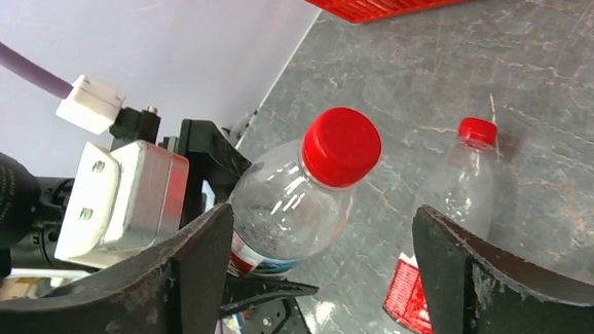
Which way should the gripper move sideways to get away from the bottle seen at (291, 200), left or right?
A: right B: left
A
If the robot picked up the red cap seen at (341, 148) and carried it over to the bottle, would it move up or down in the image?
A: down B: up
A
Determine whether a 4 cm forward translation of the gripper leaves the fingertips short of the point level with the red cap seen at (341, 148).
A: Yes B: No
B
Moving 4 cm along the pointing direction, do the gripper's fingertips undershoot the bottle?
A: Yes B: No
B
